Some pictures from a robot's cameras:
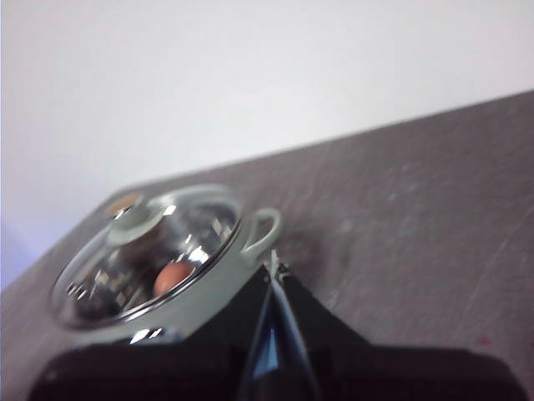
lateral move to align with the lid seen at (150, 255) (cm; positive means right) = -16.3
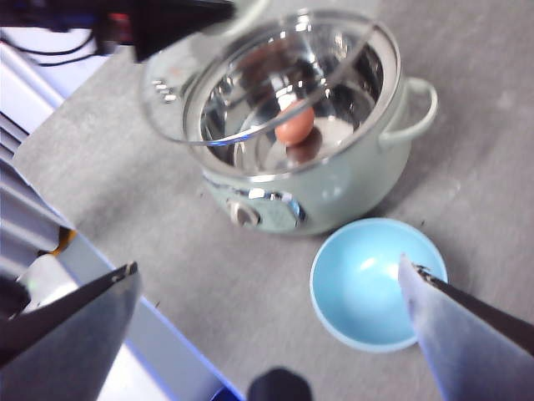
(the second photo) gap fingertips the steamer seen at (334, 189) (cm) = 22.5
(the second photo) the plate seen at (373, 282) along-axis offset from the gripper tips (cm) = 21.3
